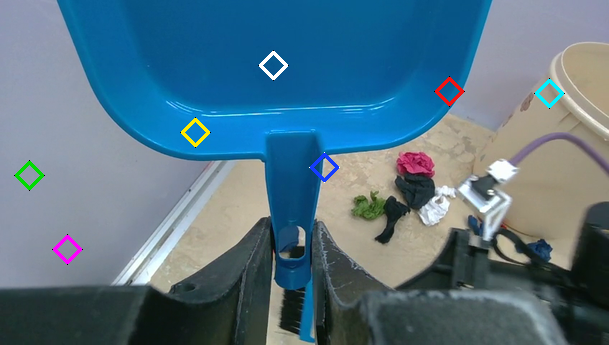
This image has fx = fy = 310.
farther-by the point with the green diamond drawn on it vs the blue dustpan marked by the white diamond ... 0.16 m
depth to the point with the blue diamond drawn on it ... 0.57 m
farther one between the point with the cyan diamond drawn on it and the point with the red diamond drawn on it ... the point with the cyan diamond drawn on it
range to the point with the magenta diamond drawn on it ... 0.35 m
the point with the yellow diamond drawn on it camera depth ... 0.11 m
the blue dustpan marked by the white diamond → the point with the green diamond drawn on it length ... 0.29 m
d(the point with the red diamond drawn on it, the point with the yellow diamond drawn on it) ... 0.09 m
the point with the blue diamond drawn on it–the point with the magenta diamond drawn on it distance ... 0.39 m
